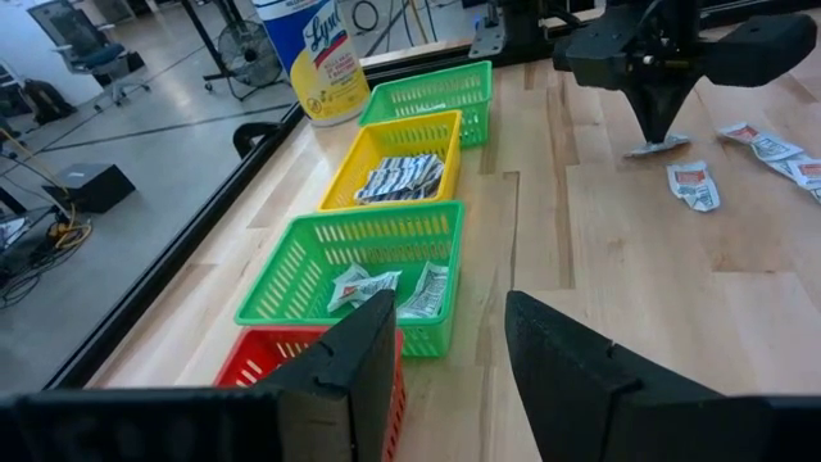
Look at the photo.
* **the thin white packet @ 688,175 left-right offset from the jaws:** right: 22 cm
* **measured fingertip distance to the yellow bin @ 426,134:** 37 cm
* **the thin white packet @ 688,175 forward offset from the gripper tips along the tool axis:** 25 cm
